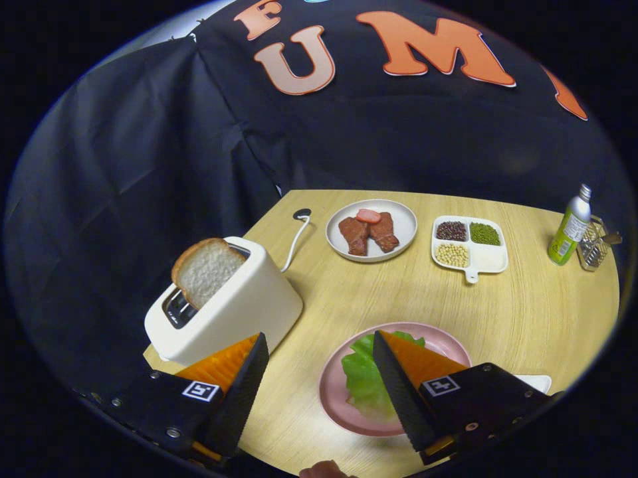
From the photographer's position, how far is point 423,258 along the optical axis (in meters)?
0.389

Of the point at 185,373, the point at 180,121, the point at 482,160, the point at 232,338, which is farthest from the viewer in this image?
the point at 180,121

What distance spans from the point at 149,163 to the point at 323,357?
3.132ft

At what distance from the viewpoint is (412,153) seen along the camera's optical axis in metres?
0.582

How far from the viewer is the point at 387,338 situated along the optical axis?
0.121 meters

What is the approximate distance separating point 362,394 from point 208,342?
0.665ft

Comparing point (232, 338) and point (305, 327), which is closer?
point (232, 338)

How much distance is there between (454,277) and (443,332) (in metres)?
0.142

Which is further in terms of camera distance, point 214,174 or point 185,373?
point 214,174

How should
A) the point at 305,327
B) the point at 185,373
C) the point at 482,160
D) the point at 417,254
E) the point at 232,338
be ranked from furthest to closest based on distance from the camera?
the point at 482,160
the point at 417,254
the point at 305,327
the point at 232,338
the point at 185,373

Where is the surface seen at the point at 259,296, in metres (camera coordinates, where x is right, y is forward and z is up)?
(-0.077, 0.264, -0.084)

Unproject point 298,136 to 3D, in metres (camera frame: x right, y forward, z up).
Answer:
(-0.084, 0.792, 0.478)

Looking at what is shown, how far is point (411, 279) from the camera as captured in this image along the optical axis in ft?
1.186

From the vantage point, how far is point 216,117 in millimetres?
759

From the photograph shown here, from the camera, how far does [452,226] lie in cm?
41.2

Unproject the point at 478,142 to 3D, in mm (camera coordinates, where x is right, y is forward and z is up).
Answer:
(432, 418, 310)

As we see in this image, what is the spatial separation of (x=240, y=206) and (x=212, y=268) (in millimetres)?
789

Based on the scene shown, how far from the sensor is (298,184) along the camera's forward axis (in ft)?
3.360

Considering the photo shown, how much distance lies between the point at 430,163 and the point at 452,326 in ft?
1.754

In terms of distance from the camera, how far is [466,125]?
1.324 ft

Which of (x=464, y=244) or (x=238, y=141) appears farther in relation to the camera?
(x=238, y=141)

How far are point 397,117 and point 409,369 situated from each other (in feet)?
2.211

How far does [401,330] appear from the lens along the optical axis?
27.0 cm
